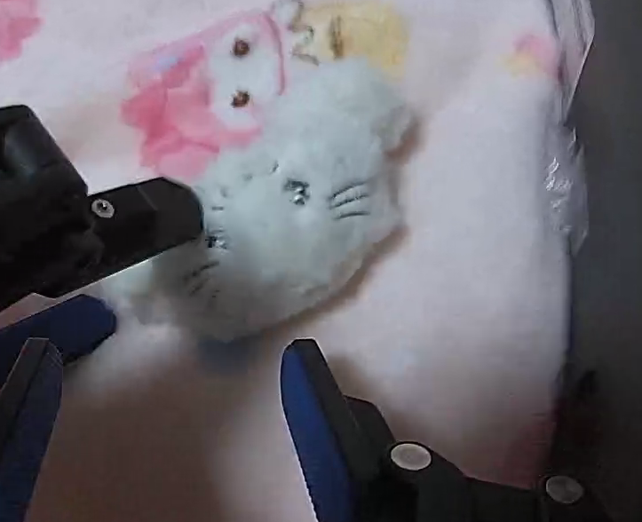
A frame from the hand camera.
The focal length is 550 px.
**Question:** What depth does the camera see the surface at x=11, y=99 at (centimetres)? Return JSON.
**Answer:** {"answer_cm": 20.2}

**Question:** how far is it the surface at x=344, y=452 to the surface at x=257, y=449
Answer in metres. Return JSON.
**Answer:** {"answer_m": 0.066}

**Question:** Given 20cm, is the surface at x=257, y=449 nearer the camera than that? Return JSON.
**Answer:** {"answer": true}

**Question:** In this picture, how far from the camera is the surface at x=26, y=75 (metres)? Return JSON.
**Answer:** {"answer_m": 0.205}

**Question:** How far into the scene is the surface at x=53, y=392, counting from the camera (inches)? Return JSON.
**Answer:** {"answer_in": 4.0}

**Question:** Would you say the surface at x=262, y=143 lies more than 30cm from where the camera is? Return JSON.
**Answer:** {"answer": false}

